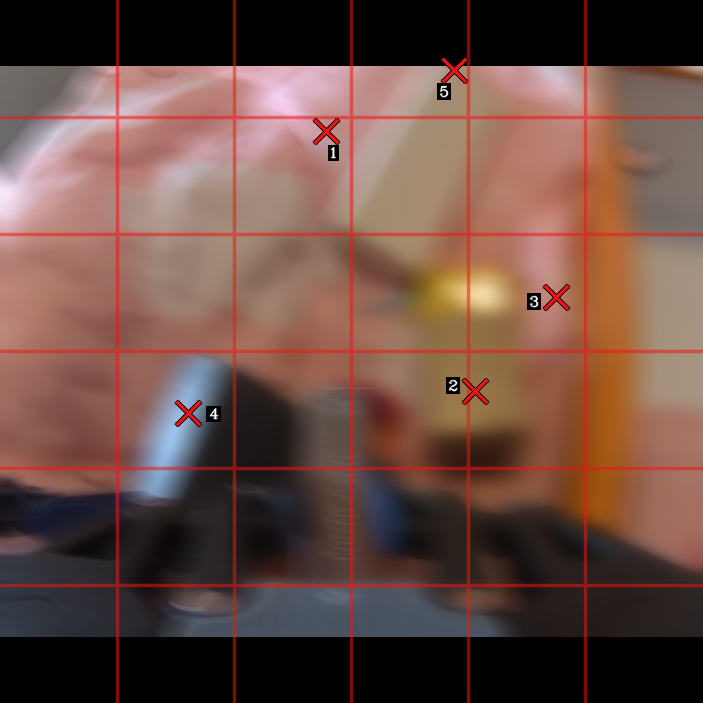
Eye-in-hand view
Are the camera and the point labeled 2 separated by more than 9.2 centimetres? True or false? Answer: True.
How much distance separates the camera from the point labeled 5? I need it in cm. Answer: Roughly 26.3 centimetres from the viewpoint.
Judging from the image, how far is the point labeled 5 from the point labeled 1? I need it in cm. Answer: Approximately 10.0 centimetres.
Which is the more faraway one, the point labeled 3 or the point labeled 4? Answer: The point labeled 3, I'd say.
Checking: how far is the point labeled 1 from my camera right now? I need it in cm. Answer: Roughly 27.5 centimetres.
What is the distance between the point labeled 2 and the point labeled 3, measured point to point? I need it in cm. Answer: Roughly 9.6 centimetres in a straight line.
